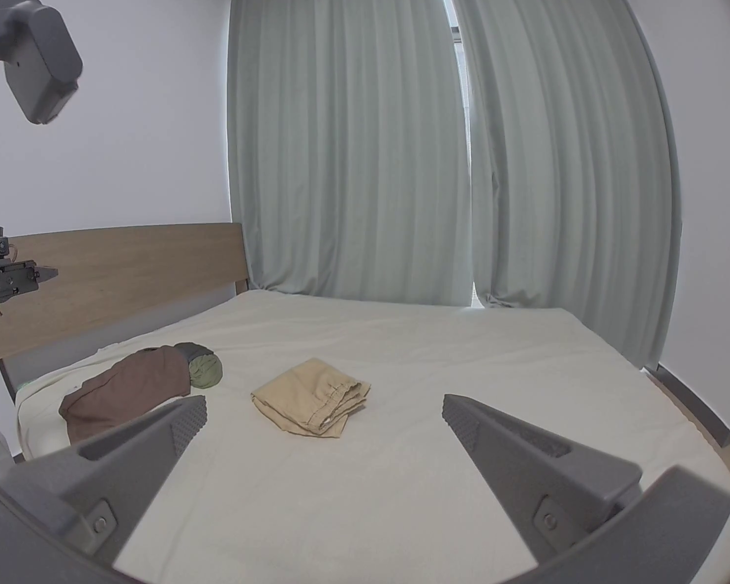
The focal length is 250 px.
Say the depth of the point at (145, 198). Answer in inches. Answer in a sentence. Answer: The point at (145, 198) sits about 36.2 in away.
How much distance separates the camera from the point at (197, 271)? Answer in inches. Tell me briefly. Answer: Estimated at 48.2 in.
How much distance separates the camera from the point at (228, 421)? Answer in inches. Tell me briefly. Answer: Around 20.4 in.
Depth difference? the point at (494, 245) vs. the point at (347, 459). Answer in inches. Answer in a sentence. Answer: The point at (494, 245) is 33.0 in farther back.
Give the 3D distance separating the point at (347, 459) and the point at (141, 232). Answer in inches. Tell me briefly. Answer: Close to 48.1 in.
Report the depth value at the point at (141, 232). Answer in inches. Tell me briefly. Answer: Roughly 34.2 in from the viewpoint.
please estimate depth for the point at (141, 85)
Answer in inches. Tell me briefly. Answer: About 28.8 in from the camera.
